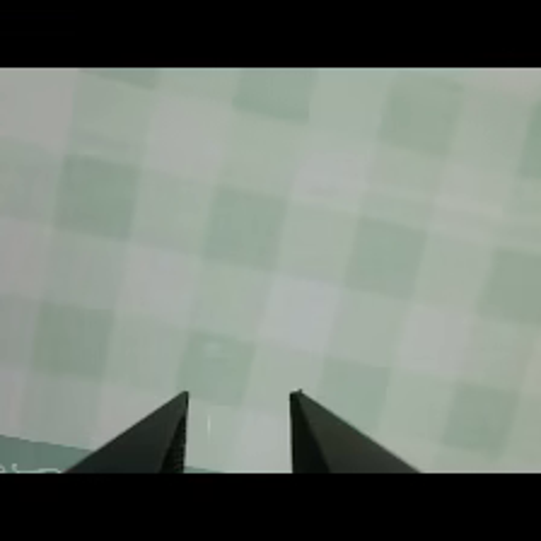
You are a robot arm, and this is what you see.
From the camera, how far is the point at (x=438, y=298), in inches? Around 12.4 inches.
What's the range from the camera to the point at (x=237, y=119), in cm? Around 29.2 centimeters.
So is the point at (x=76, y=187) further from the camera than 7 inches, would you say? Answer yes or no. Yes.
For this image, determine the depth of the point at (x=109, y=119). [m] Around 0.285 meters.
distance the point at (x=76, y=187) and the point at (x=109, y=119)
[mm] Around 39 millimeters.
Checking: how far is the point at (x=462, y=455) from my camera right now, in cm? Around 33.0 centimeters.
